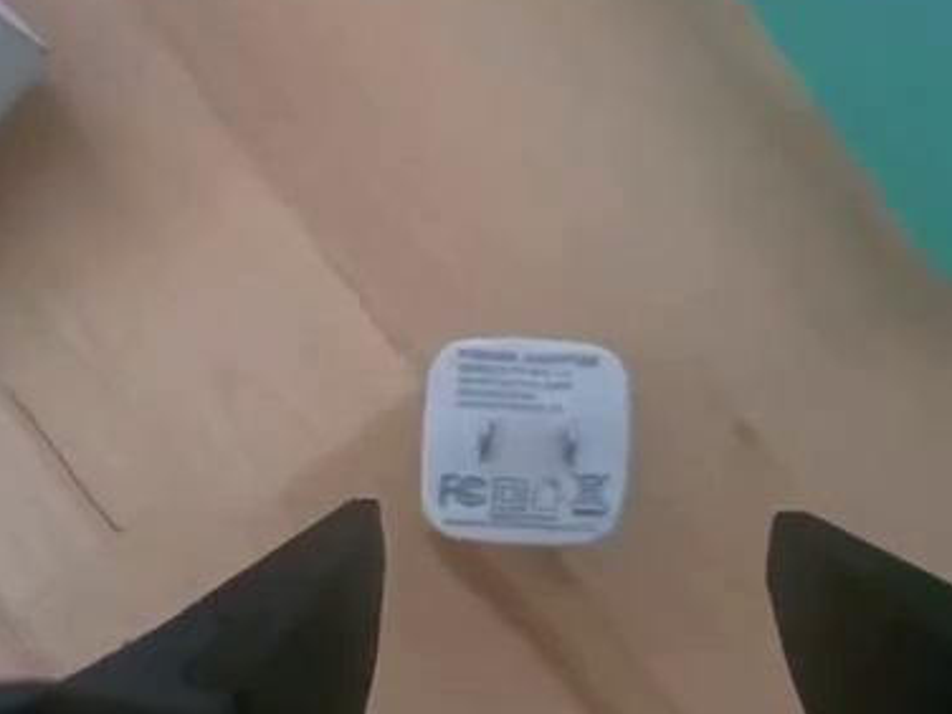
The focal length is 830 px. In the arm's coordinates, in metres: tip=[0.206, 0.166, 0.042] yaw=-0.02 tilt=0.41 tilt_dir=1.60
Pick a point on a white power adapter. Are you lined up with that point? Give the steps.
White power adapter: pixel (525, 446)
Where the gripper would land: (590, 545)
Error right in the image ≈ -0.009 m
Error up in the image ≈ 0.016 m
Image right, in the arm's axes = (cos(yaw), sin(yaw)) = (cos(-0.02), sin(-0.02)) = (1.000, -0.020)
Image up, in the arm's axes = (-sin(yaw), cos(yaw)) = (0.020, 1.000)
Move = error right × image right + error up × image up = -0.009 × (1.000, -0.020) + 0.016 × (0.020, 1.000) = (-0.009, 0.016) m
Goal = tip + move = (0.206, 0.166) + (-0.009, 0.016) = (0.197, 0.182) m
Distance to move = √((-0.009)² + 0.016²) = 0.018 m
Lined up (within 0.02 m)? 0.018 < 0.02, so yes
